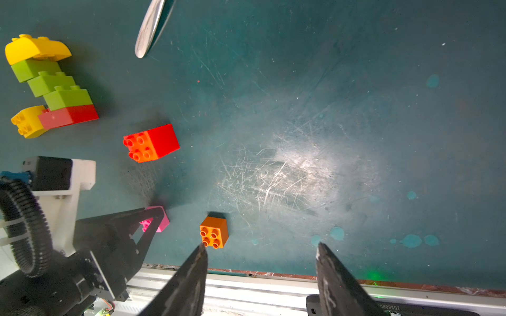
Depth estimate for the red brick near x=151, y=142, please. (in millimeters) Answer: 207 millimeters from the camera.
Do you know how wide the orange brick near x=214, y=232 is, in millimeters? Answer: Looks like 39 millimeters.
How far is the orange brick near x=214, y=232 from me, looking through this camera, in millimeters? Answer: It's 239 millimeters away.
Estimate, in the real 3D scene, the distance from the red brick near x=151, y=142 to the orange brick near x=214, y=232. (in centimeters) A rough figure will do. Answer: 13 centimeters or so.
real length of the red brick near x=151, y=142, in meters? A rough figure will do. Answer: I'd guess 0.06 meters.
